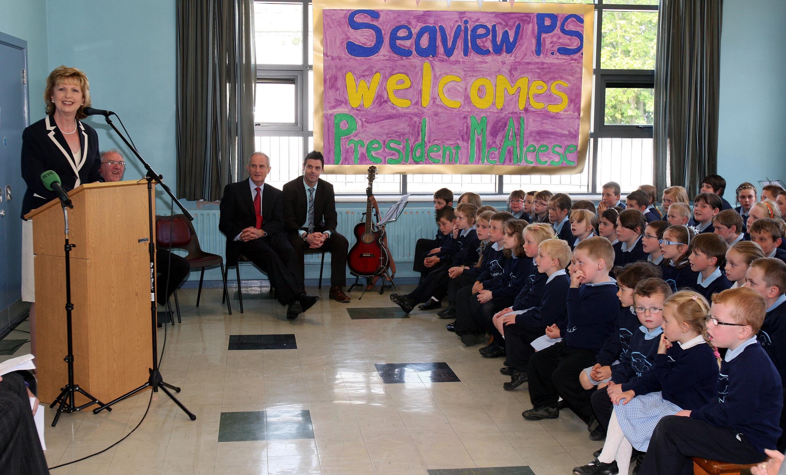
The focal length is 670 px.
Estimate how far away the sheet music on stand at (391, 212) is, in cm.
574.2
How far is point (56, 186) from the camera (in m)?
2.74
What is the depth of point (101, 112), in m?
2.98
